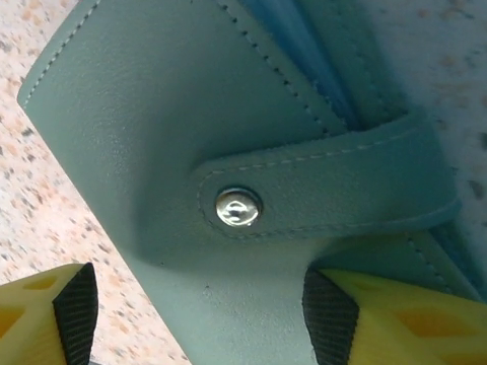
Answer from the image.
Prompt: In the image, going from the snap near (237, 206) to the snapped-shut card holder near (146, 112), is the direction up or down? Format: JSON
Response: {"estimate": "up"}

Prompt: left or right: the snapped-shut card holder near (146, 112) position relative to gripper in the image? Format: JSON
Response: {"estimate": "left"}

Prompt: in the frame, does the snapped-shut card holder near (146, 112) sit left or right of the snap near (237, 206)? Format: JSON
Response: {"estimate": "left"}

